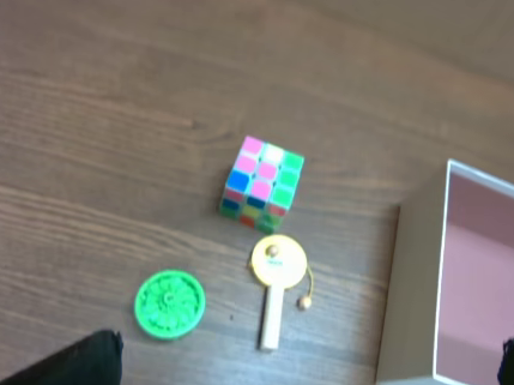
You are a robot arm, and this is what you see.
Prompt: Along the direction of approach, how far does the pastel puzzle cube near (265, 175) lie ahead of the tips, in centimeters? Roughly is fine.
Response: 24

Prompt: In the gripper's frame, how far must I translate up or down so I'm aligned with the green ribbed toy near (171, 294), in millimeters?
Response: 116 down

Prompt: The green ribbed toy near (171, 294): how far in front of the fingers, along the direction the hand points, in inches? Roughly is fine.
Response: 7

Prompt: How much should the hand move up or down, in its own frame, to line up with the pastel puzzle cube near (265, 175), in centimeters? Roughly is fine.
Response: 5 down

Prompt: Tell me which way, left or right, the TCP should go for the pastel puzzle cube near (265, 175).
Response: left

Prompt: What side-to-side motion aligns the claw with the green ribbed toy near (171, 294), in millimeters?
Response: 108 left

